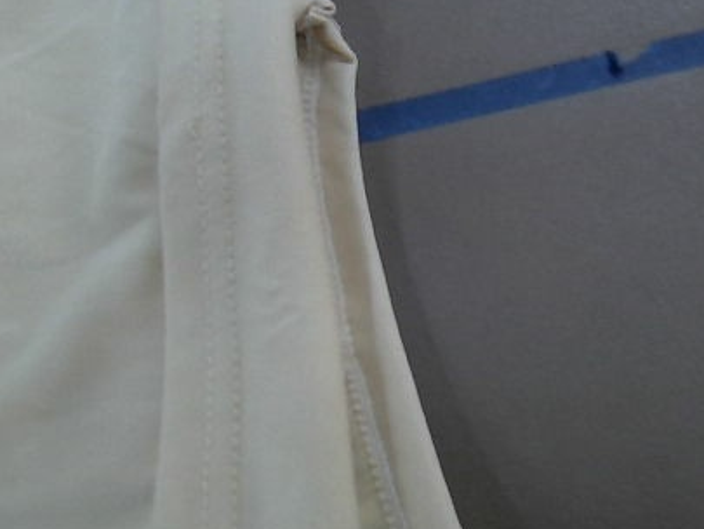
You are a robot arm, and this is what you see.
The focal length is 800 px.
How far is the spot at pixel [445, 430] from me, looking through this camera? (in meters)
0.191 meters or so.
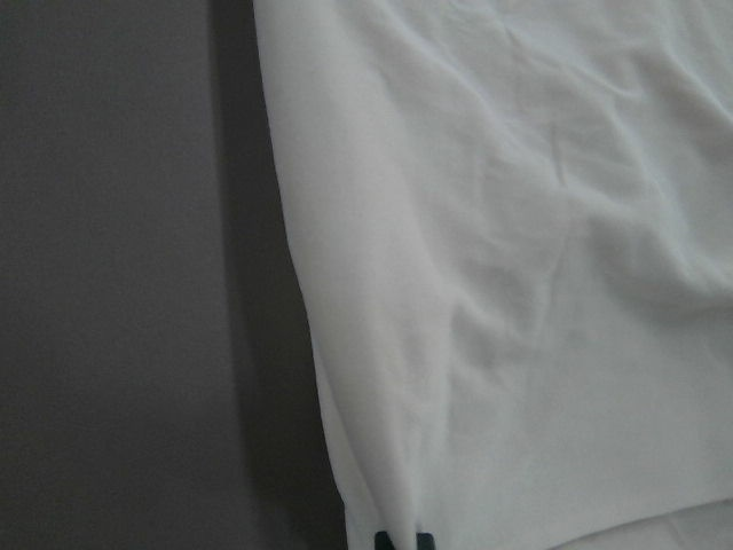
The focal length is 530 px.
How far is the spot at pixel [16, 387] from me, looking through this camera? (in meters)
0.143 meters or so.
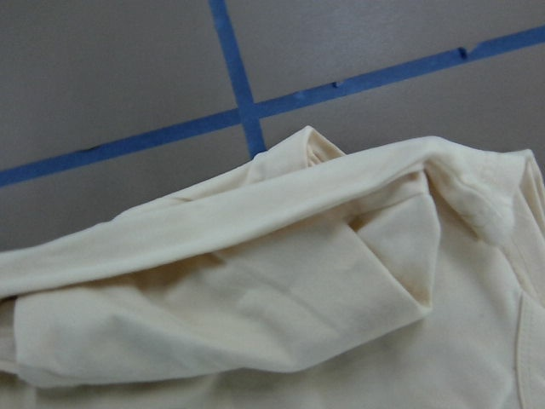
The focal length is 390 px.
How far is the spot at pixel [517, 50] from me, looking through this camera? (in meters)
0.223 meters or so.
